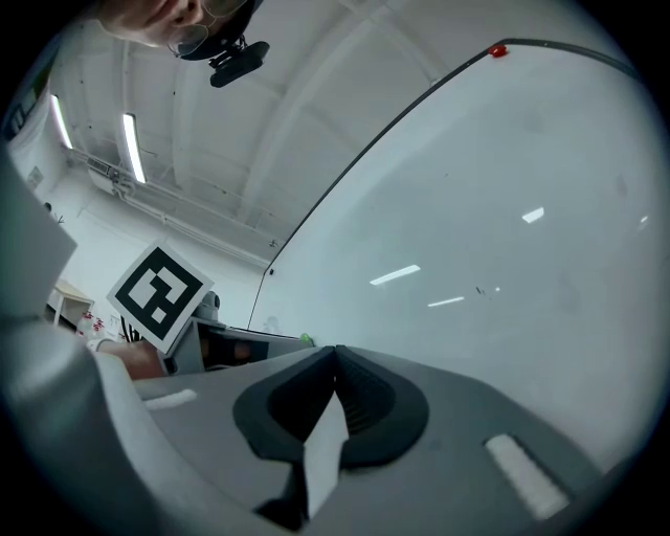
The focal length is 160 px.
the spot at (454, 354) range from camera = 2.5 in
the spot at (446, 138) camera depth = 4.3 in
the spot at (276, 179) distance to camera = 95.9 in
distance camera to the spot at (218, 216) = 115.1 in
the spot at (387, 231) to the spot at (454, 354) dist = 4.4 in
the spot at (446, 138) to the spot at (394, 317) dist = 6.9 in
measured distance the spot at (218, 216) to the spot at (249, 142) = 72.3 in
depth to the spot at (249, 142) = 72.6 in
